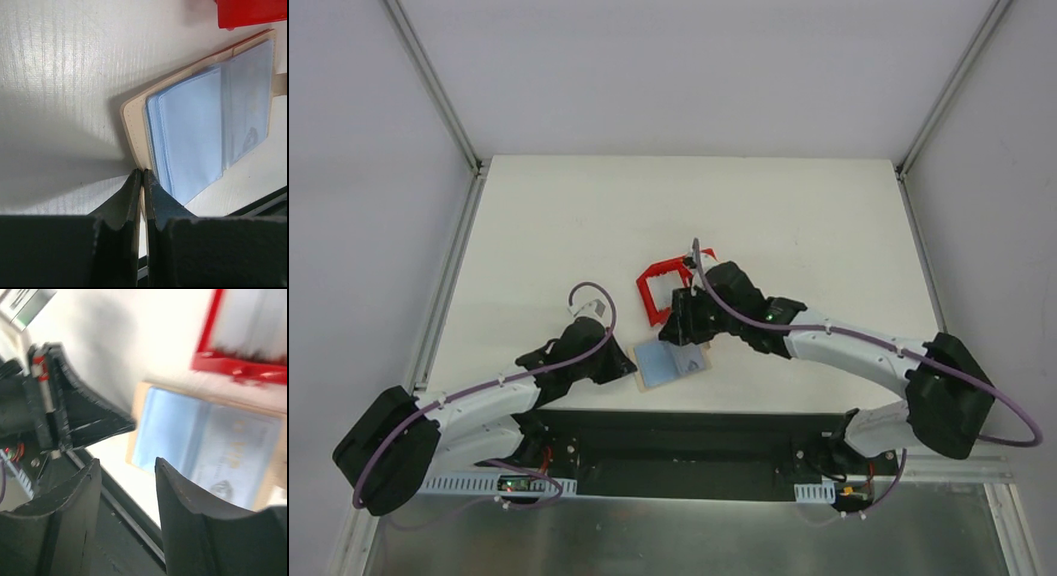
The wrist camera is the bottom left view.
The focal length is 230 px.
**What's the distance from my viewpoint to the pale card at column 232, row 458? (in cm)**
Its depth is about 23.4 centimetres.

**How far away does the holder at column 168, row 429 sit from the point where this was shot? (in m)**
Estimated at 0.261 metres.

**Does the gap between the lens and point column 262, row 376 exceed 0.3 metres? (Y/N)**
N.

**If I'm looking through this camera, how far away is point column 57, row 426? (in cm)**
It's about 21.3 centimetres away.

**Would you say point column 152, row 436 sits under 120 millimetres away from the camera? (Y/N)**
N.

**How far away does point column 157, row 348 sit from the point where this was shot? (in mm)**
Around 268 millimetres.

